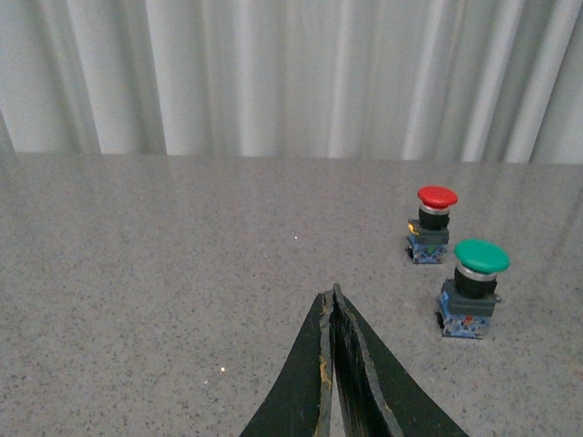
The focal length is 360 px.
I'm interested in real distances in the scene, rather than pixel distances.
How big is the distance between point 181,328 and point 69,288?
127 mm

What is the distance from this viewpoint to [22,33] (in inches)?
23.35

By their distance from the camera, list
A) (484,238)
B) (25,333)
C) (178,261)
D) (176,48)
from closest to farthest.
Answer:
(25,333) < (178,261) < (484,238) < (176,48)

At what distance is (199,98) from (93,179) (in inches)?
8.87

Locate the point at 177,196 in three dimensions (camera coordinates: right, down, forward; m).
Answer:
(-0.163, -0.040, 0.520)

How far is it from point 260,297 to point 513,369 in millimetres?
206

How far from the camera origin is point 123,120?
0.656m

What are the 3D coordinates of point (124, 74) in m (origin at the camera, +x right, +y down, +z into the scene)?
(-0.290, -0.260, 0.626)

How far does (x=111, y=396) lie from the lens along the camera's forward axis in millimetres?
240

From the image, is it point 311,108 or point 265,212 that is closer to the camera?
point 265,212

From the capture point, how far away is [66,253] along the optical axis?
38.7 centimetres

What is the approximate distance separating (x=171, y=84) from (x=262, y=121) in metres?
0.164

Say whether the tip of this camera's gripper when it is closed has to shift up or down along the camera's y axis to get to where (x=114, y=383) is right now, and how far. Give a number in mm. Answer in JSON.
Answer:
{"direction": "down", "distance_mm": 89}

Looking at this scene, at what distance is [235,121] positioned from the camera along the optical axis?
65.3 centimetres

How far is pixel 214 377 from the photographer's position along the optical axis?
0.255 metres

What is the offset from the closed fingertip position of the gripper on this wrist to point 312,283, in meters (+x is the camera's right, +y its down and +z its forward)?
(0.012, 0.036, 0.248)

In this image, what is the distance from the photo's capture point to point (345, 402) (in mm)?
81

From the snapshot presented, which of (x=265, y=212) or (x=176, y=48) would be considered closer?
(x=265, y=212)

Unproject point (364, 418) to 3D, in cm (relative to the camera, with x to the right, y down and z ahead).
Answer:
(1.4, 3.6, 6.8)

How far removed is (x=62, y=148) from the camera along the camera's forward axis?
0.690 meters

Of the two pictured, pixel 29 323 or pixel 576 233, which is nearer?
pixel 29 323

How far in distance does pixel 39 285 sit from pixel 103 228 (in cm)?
11.0

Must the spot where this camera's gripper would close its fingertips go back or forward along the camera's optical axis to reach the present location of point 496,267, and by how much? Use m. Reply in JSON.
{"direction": "forward", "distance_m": 0.147}

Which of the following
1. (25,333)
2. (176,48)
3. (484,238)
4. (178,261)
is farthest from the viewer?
(176,48)

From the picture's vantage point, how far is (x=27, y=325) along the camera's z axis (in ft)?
0.965

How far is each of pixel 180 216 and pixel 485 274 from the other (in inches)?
13.90

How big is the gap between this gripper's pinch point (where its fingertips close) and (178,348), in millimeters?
213
